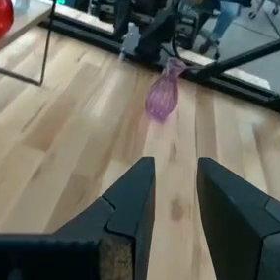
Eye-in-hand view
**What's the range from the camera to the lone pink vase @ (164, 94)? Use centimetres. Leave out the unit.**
57.5

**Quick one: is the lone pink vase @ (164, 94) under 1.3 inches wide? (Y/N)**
N

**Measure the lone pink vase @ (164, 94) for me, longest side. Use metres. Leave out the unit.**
0.121

